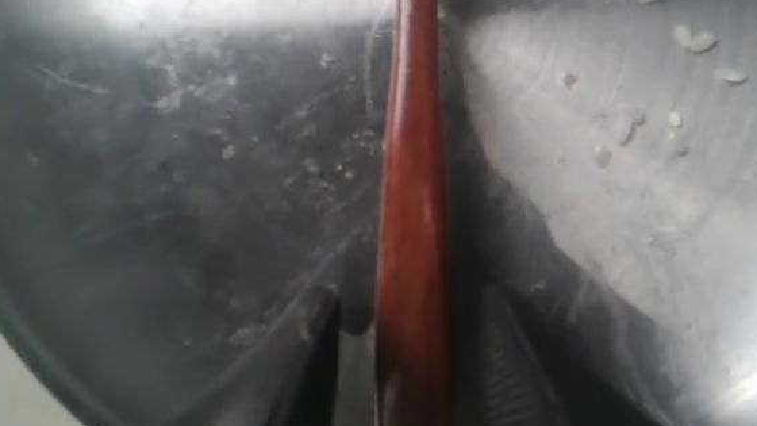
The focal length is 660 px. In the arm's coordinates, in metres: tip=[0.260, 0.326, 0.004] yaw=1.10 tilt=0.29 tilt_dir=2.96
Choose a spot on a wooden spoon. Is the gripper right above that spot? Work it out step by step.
Wooden spoon: at (414, 387)
Where the gripper would land: (414, 334)
Error right in the picture ≈ 0.001 m
Error up in the picture ≈ -0.008 m
Picture right, in the arm's axes = (cos(yaw), sin(yaw)) = (cos(1.10), sin(1.10)) = (0.454, 0.891)
Picture up, in the arm's axes = (-sin(yaw), cos(yaw)) = (-0.891, 0.454)
Move = error right · picture right + error up · picture up = 0.001 · (0.454, 0.891) + (-0.008) · (-0.891, 0.454) = (0.008, -0.003) m
Goal = tip + move = (0.260, 0.326) + (0.008, -0.003) = (0.268, 0.323) m
Distance to move = √(0.008² + (-0.003)²) = 0.009 m
Lined up (within 0.02 m)? 0.009 < 0.02, so yes
